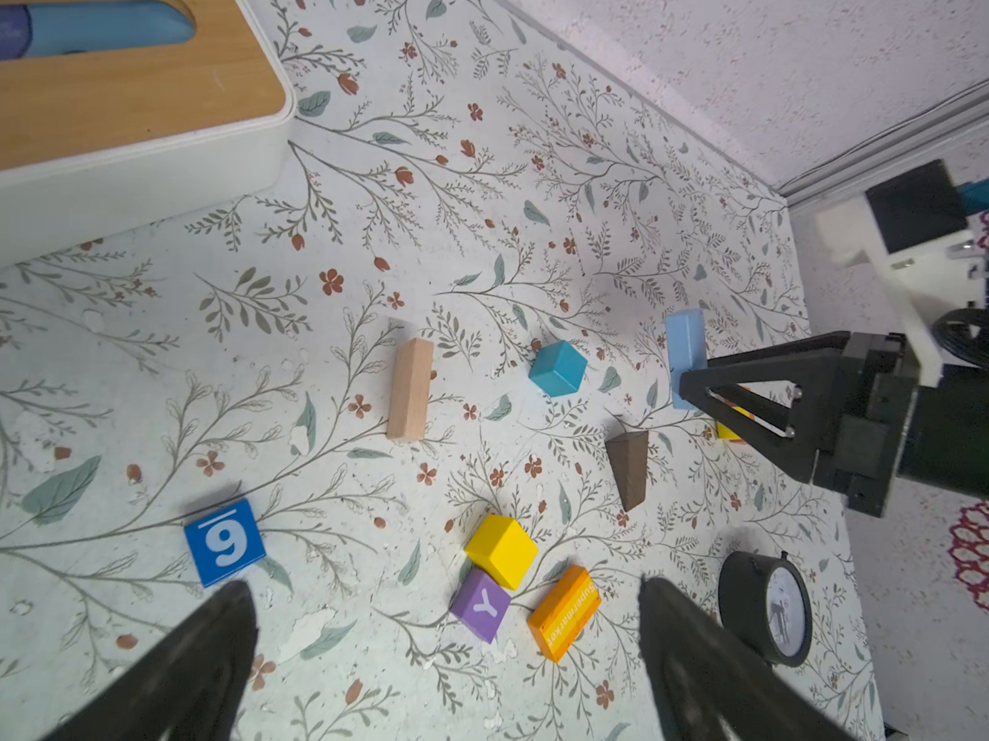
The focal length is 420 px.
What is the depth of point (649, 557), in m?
0.372
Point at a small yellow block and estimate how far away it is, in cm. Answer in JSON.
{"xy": [501, 548], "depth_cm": 26.7}
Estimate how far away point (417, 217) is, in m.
0.322
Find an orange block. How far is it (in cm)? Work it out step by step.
Position in the image: (559, 620)
Endpoints: (539, 647), (590, 578)
Apparent span = √((590 - 539)² + (647 - 578)²) = 86 px
True span ≈ 5.9 cm
Depth = focal length · true span / apparent span = 420 · 5.9 / 86 = 28.8 cm
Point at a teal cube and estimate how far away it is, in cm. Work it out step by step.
Position in the image: (559, 366)
Endpoints: (539, 351), (578, 387)
Apparent span = √((578 - 539)² + (387 - 351)²) = 53 px
True span ≈ 4.1 cm
Depth = focal length · true span / apparent span = 420 · 4.1 / 53 = 32.5 cm
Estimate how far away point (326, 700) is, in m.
0.229
